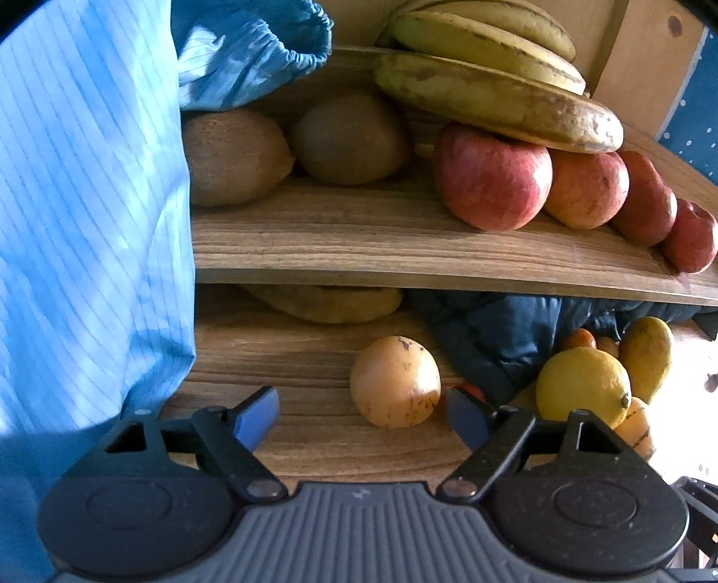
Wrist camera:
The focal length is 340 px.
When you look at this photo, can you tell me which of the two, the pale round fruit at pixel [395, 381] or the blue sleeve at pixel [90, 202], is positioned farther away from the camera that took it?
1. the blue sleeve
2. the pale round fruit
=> 2. the pale round fruit
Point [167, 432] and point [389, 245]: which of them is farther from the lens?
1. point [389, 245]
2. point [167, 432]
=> 1. point [389, 245]
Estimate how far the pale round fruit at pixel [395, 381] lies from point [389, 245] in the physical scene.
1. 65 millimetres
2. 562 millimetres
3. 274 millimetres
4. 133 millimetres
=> 1. 65 millimetres
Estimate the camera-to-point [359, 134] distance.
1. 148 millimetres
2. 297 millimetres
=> 1. 148 millimetres
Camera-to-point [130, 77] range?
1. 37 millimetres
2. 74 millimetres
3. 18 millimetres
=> 2. 74 millimetres
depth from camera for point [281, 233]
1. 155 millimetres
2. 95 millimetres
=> 1. 155 millimetres
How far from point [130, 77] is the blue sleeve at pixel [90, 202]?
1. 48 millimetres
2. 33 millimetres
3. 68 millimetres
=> 1. 48 millimetres
